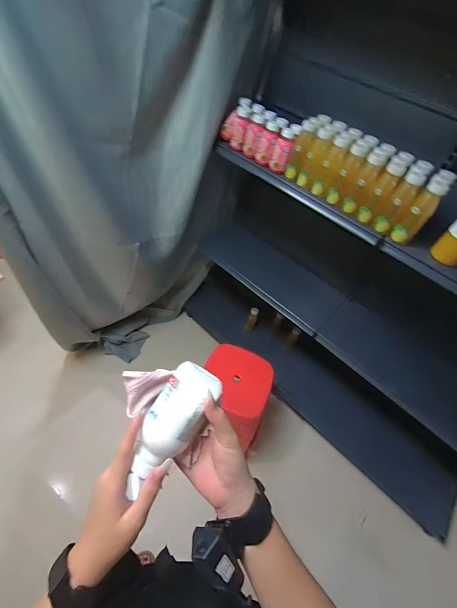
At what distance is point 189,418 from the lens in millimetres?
300

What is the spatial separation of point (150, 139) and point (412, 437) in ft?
5.517

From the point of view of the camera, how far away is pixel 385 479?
1.385 m

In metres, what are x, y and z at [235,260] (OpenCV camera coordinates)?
(0.036, -0.228, 1.462)

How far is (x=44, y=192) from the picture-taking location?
30.78 inches

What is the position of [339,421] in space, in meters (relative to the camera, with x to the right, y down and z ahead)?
(0.597, 0.629, 1.506)

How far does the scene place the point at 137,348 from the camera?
1.605m

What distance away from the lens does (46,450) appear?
123.5cm

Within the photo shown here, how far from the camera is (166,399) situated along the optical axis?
1.015 feet

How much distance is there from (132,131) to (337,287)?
998mm

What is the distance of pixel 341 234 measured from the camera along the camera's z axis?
48.14 inches

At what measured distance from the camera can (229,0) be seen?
78.1 centimetres

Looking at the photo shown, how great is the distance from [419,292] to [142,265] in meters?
1.093

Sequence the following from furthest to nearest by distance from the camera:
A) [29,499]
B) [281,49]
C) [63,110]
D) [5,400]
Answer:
[5,400] → [29,499] → [281,49] → [63,110]

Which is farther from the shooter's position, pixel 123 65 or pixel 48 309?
pixel 48 309

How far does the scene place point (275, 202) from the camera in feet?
4.478

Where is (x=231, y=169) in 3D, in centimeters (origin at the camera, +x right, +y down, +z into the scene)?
(1.2, -63.0, 131.6)

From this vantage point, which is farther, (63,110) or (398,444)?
(398,444)

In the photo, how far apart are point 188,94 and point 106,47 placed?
26.7 cm

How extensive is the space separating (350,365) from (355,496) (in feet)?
2.469

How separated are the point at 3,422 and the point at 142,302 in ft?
2.778

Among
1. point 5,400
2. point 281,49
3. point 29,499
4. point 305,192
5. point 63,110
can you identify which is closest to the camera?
point 63,110

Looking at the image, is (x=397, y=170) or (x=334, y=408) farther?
(x=334, y=408)
